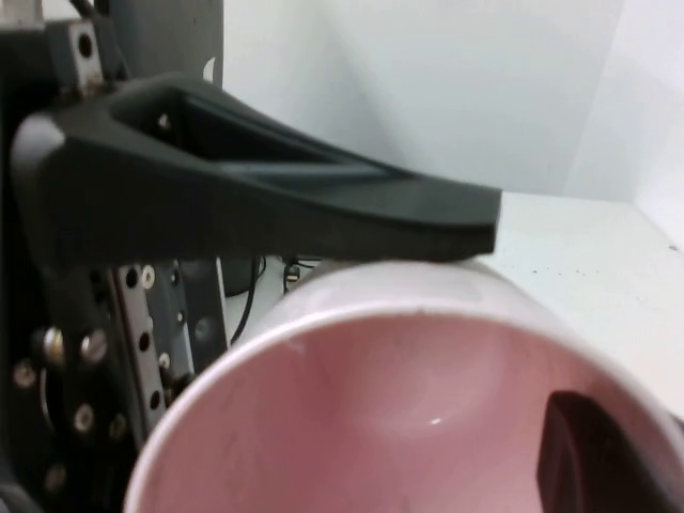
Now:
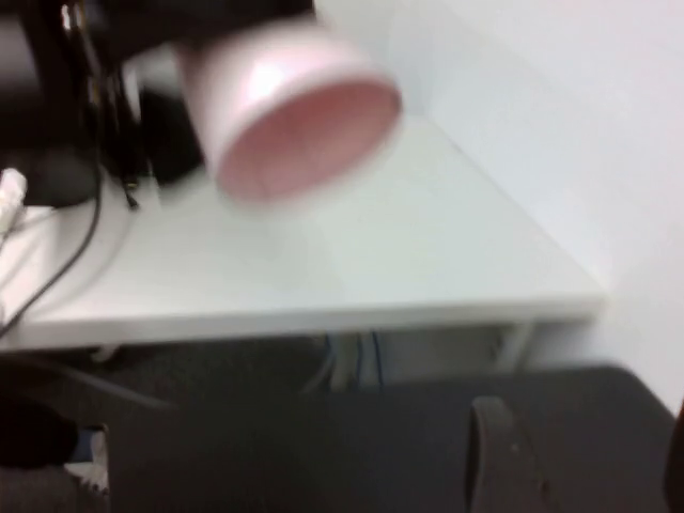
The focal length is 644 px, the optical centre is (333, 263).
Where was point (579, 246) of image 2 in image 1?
out of view
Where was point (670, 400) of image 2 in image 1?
out of view
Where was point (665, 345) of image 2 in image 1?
out of view
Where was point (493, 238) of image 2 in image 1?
out of view
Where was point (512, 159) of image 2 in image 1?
out of view
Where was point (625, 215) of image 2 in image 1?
out of view
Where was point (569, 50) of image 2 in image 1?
out of view
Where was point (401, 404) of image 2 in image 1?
out of view
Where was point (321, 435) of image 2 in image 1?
out of view
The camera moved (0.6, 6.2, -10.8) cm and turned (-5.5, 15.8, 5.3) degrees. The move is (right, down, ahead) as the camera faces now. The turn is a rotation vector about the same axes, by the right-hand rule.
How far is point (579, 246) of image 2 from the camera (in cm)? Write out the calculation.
In image 1: out of view, so can't triangulate
Depth ≈ 87.3 cm
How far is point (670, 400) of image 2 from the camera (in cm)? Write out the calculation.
In image 1: out of view, so can't triangulate
Depth ≈ 74.1 cm
